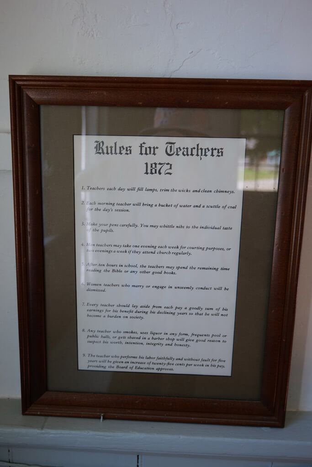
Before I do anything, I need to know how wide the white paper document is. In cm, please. About 19.0 cm
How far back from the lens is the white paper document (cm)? About 45.1 cm
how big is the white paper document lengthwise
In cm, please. About 27.5 cm
